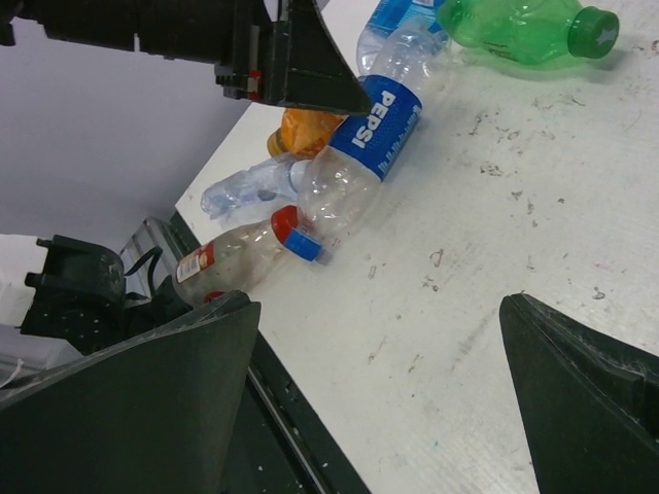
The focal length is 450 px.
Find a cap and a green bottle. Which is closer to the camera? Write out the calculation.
Cap: pixel (594, 28), depth ≈ 29.3 cm
Green bottle: pixel (527, 31), depth ≈ 33.0 cm
Compare the depths: 29.3 < 33.0
Closer: cap
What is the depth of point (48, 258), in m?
0.374
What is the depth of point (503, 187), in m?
0.326
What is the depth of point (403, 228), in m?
0.366
